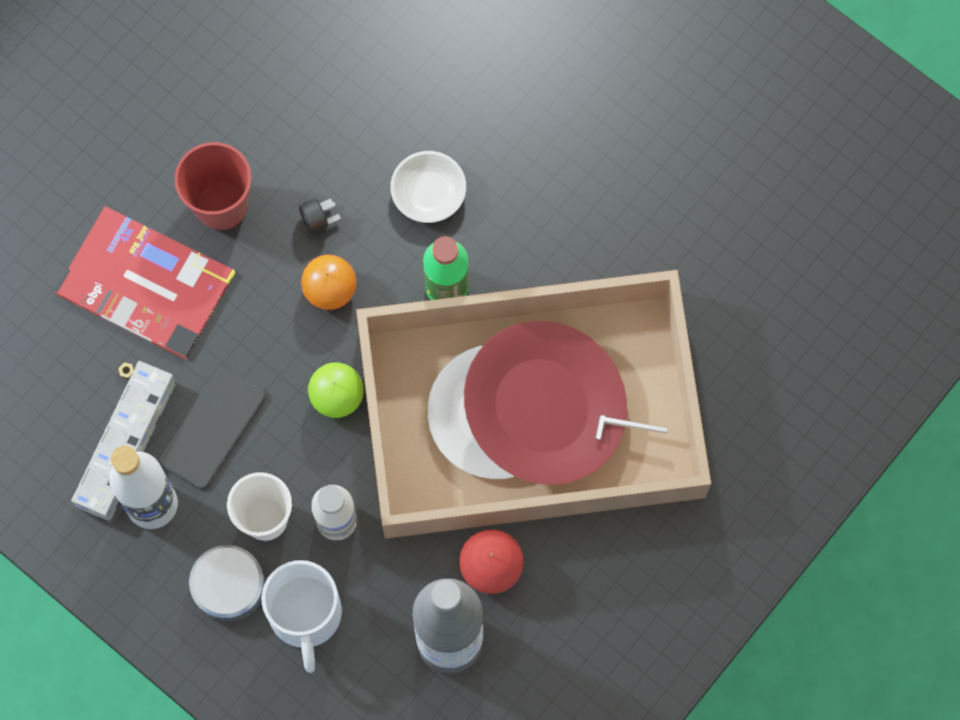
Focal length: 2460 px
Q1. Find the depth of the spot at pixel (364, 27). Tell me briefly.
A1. Roughly 3.06 meters from the viewpoint.

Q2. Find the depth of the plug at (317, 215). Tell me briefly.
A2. Roughly 2.95 meters from the viewpoint.

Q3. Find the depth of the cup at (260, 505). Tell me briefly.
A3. Roughly 2.89 meters from the viewpoint.

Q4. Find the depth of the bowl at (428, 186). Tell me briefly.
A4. Roughly 3.00 meters from the viewpoint.

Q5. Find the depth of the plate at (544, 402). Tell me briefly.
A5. Roughly 2.90 meters from the viewpoint.

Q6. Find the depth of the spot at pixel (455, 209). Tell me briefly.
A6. Roughly 2.97 meters from the viewpoint.

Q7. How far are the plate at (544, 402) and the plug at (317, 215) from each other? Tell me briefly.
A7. About 0.36 meters apart.

